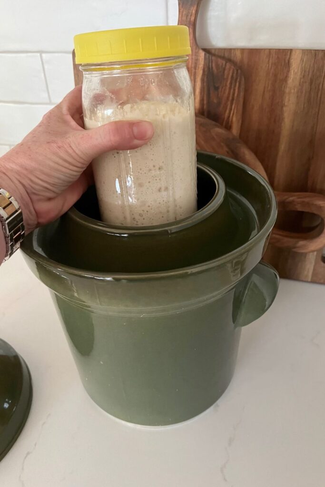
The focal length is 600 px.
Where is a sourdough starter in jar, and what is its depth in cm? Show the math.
Pixel: (149, 168)
Endpoints: (129, 225), (172, 102)
Size in pixels = √((172 - 129)² + (225 - 102)²) = 130 px
Real size ≈ 11.2 cm
Distance = focal length · real size / size in pixels = 600 · 11.2 / 130 = 51.7 cm
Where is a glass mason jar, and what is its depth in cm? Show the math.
Pixel: (153, 99)
Endpoints: (131, 28), (155, 224)
Size in pixels = √((155 - 131)² + (224 - 28)²) = 197 px
Real size ≈ 16.5 cm
Distance = focal length · real size / size in pixels = 600 · 16.5 / 197 = 50.3 cm
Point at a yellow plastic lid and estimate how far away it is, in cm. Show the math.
Pixel: (132, 43)
Endpoints: (74, 49), (188, 39)
Size in pixels = √((188 - 74)² + (49 - 39)²) = 114 px
Real size ≈ 8.8 cm
Distance = focal length · real size / size in pixels = 600 · 8.8 / 114 = 46.3 cm
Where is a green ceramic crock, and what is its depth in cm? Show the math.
Pixel: (165, 318)
Endpoints: (83, 384), (274, 220)
Size in pixels = √((274 - 83)² + (384 - 220)²) = 252 px
Real size ≈ 21.8 cm
Distance = focal length · real size / size in pixels = 600 · 21.8 / 252 = 51.9 cm
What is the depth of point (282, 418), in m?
0.586
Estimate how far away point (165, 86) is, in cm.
49.9
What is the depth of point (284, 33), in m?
0.648
